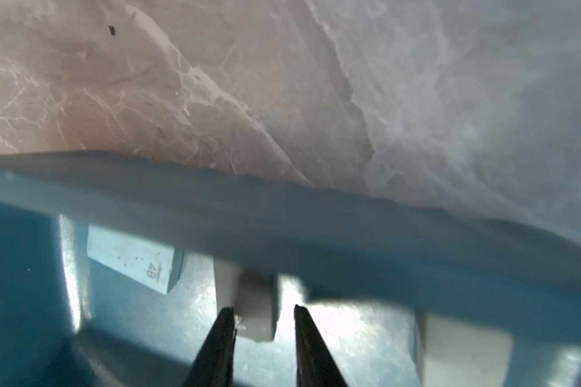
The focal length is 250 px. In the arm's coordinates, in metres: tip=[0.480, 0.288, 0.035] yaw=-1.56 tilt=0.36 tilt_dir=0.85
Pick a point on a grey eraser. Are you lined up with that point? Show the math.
Grey eraser: pixel (255, 304)
Going straight down, the gripper lands at: (267, 318)
Offset right in the picture ≈ -0.005 m
Offset up in the picture ≈ 0.005 m
Picture right, in the arm's axes = (cos(yaw), sin(yaw)) = (cos(-1.56), sin(-1.56)) = (0.011, -1.000)
Picture up, in the arm's axes = (-sin(yaw), cos(yaw)) = (1.000, 0.011)
Move = offset right × picture right + offset up × picture up = -0.005 × (0.011, -1.000) + 0.005 × (1.000, 0.011) = (0.005, 0.005) m
Goal = tip + move = (0.480, 0.288) + (0.005, 0.005) = (0.485, 0.293) m
Distance to move = √(0.005² + 0.005²) = 0.007 m
Lined up (within 0.02 m)? 0.007 < 0.02, so yes
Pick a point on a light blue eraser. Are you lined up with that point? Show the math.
Light blue eraser: pixel (134, 260)
Going straight down, the gripper lands at: (267, 318)
Offset right in the picture ≈ -0.062 m
Offset up in the picture ≈ 0.014 m
Picture right, in the arm's axes = (cos(yaw), sin(yaw)) = (cos(-1.56), sin(-1.56)) = (0.011, -1.000)
Picture up, in the arm's axes = (-sin(yaw), cos(yaw)) = (1.000, 0.011)
Move = offset right × picture right + offset up × picture up = -0.062 × (0.011, -1.000) + 0.014 × (1.000, 0.011) = (0.013, 0.062) m
Goal = tip + move = (0.480, 0.288) + (0.013, 0.062) = (0.493, 0.350) m
Distance to move = √(0.013² + 0.062²) = 0.063 m
Lined up (within 0.02 m)? 0.063 ≥ 0.02, so no
